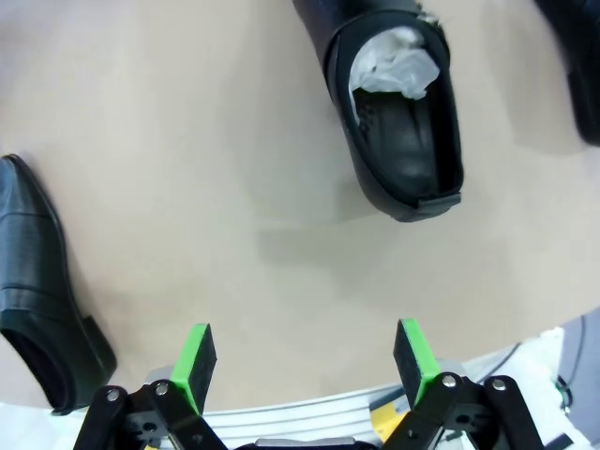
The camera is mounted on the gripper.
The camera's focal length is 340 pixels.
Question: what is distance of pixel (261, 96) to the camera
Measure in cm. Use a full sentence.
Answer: The distance from the camera to pixel (261, 96) is 25.5 cm.

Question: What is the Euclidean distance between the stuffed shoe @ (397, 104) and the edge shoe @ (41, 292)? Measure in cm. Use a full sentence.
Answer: Taking depth into account, the stuffed shoe @ (397, 104) and the edge shoe @ (41, 292) are 34.6 cm apart.

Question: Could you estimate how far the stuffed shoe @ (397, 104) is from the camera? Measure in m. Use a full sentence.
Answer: In camera coordinates, the stuffed shoe @ (397, 104) has a depth of 0.222 m.

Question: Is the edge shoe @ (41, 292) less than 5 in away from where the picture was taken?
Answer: nope

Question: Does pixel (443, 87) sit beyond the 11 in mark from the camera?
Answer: nope

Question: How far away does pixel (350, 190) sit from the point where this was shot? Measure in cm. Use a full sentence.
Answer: Relative to the camera, pixel (350, 190) sits at a depth of 27.0 cm.

